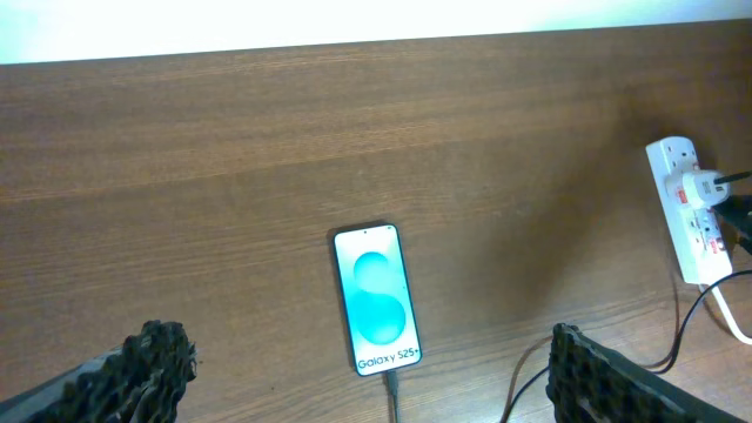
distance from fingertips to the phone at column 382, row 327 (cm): 33.8
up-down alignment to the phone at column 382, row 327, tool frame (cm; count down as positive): 22.6
